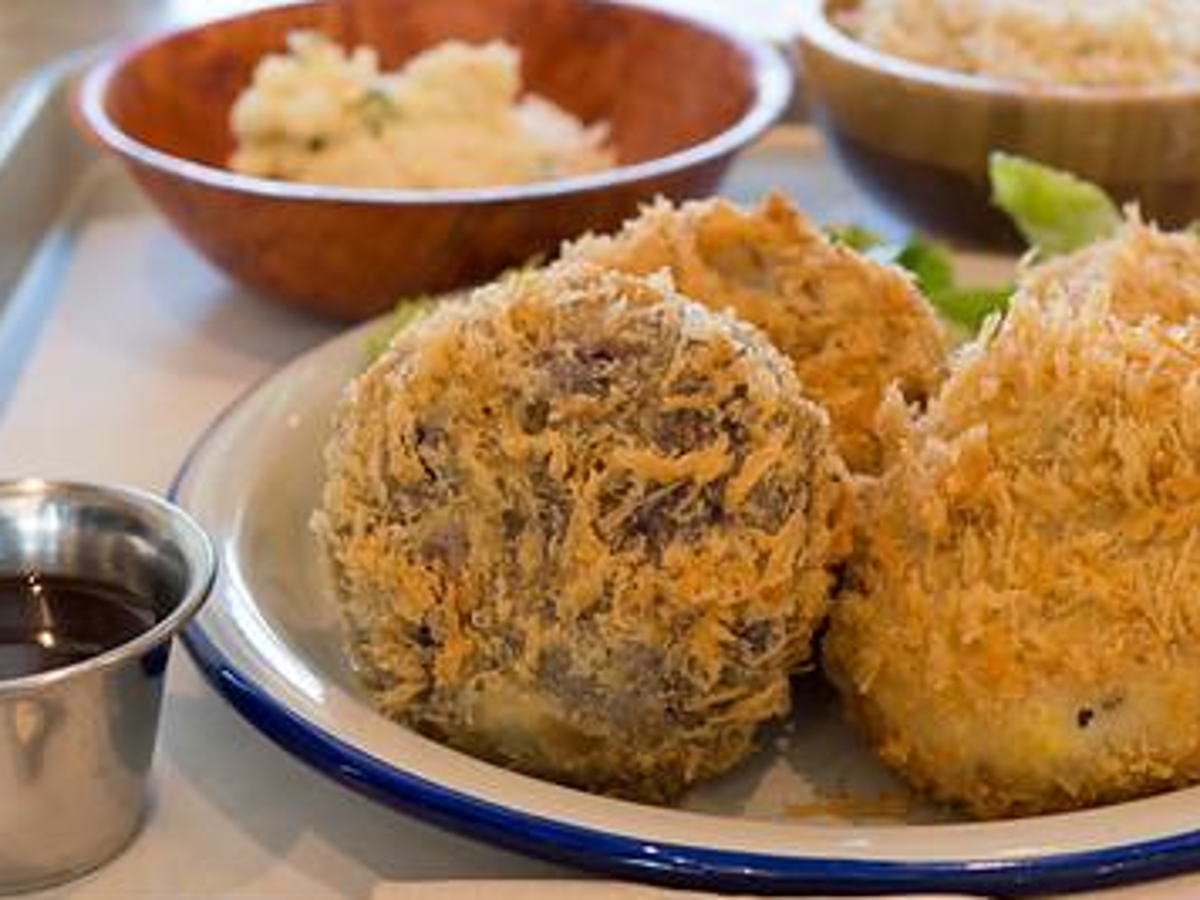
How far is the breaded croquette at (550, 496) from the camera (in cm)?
36.0
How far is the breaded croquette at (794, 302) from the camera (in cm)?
43.0
